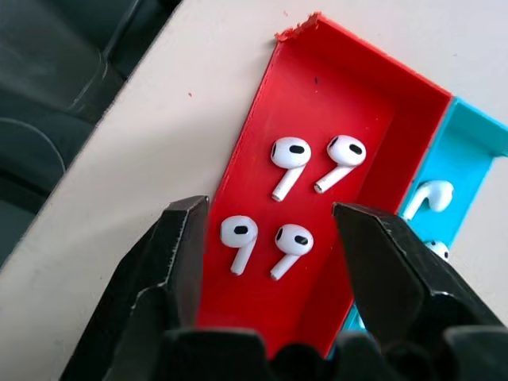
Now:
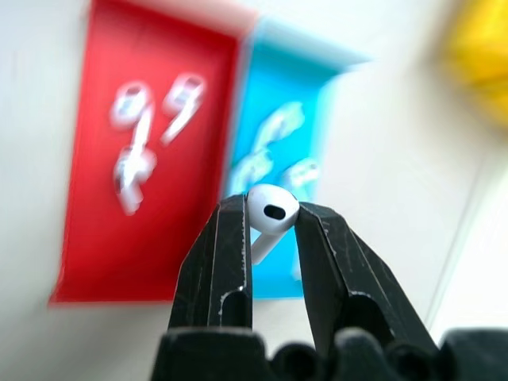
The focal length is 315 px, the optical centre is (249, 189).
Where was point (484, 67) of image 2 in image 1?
out of view
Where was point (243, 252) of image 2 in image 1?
on the gripper
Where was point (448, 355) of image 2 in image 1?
on the gripper
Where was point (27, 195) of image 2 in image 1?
hidden
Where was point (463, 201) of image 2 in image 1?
out of view
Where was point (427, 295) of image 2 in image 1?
out of view
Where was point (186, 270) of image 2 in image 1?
on the gripper
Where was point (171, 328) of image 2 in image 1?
on the gripper
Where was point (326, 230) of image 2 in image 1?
on the gripper
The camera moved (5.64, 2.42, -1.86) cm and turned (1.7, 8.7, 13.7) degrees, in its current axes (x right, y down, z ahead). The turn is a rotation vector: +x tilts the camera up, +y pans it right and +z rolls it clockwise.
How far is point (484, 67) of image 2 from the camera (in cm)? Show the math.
Match in image 1: out of view, so can't triangulate
Depth by eye ≈ 23.2 cm
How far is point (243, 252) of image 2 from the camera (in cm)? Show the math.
Match in image 1: it moves with the camera, so can't triangulate
Depth by eye ≈ 6.8 cm
